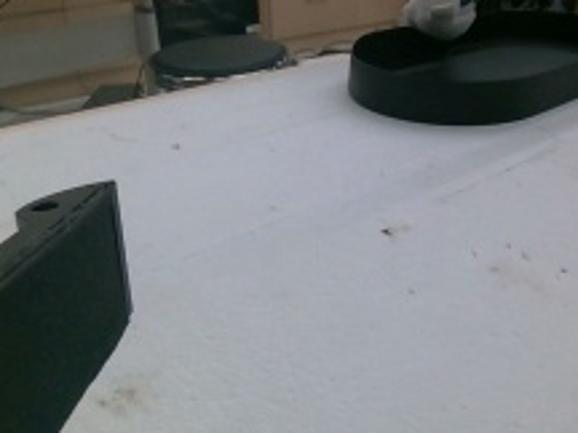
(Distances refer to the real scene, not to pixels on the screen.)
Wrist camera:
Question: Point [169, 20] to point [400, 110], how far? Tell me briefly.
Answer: Just about 98.2 inches.

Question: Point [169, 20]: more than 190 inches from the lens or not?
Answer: No

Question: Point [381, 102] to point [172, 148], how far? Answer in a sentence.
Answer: The distance is about 5.5 inches.

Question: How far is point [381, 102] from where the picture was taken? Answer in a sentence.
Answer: Its depth is about 15.1 inches.

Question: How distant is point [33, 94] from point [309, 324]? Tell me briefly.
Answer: Around 99.1 inches, point to point.

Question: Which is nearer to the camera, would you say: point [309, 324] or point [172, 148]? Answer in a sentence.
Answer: Point [309, 324] is the nearer one.

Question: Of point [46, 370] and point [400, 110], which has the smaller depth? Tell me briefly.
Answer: Point [46, 370], I think.

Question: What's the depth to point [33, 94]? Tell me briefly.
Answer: Maybe 95.9 inches.

